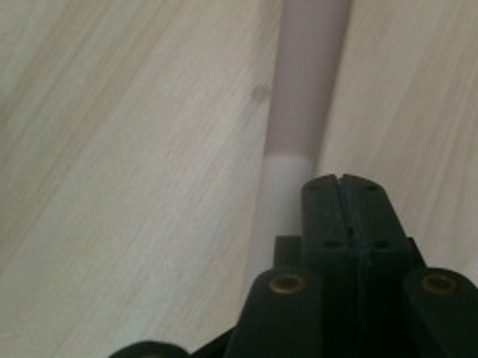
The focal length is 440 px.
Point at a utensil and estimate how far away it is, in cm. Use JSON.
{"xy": [307, 62], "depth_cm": 14.6}
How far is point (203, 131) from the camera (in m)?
0.14
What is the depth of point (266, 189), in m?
0.13
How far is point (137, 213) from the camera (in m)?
0.13
